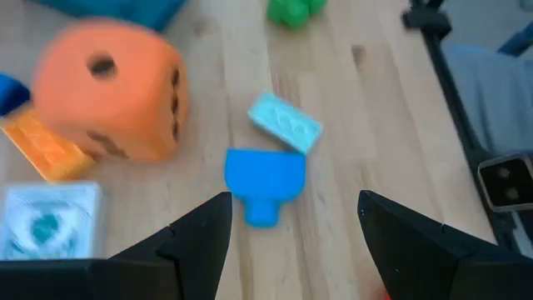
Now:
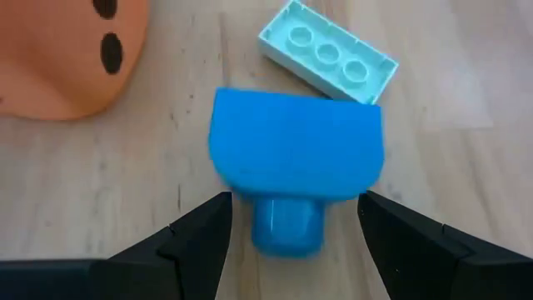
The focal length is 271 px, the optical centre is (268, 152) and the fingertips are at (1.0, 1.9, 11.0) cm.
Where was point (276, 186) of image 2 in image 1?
[256, 196]
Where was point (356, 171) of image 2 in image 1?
[291, 187]
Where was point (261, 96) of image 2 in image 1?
[249, 153]
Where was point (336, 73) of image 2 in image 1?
[289, 133]
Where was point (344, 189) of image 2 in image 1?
[285, 196]
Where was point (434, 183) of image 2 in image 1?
[342, 192]
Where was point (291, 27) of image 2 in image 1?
[267, 107]
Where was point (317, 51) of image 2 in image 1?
[279, 120]
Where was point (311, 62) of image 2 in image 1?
[277, 127]
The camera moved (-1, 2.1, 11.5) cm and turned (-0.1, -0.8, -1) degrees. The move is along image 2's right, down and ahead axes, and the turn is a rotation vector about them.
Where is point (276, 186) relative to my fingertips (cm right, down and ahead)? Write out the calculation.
Same point in image 1: (256, 196)
Lens distortion: small, but the shift is too small to rely on once the turn is undone
Depth by eye: about 8.9 cm
Right of the camera = (x - centre x) * depth / focal length = (276 - 268) * 8.9 / 271 = 0.3 cm
Down from the camera = (y - centre y) * depth / focal length = (186 - 152) * 8.9 / 271 = 1.1 cm
From the fingertips = (right, down, depth) - fingertips = (0.3, 1.1, 8.9) - (1.0, 1.9, 11.0) = (-0.7, -0.8, -2.1) cm
Between the fingers? maybe
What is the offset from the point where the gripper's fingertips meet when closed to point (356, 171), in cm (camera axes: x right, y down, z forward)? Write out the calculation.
Same point in image 1: (291, 187)
Lens distortion: small
With the camera's turn undone = (291, 187) rotated by (0.1, 0.8, 1) degrees = (294, 187)
Disparity in x = 294 - 356 = -62 px
Pixels from centre = 294 - 268 = 26 px
Depth = (focal length * move right - pixels from centre * move ahead) / disparity = (271 * (-1) - 26 * 11.5) / (-62) = (-271 - 299) / (-62) = -570 / (-62) = 9.2 cm
Right of the camera = (x - centre x) * depth / focal length = (356 - 268) * 9.2 / 271 = 3.0 cm
Down from the camera = (y - centre y) * depth / focal length = (171 - 152) * 9.2 / 271 = 0.6 cm
From the fingertips = (right, down, depth) - fingertips = (3.0, 0.6, 9.2) - (1.0, 1.9, 11.0) = (2.0, -1.3, -1.8) cm
Between the fingers? maybe
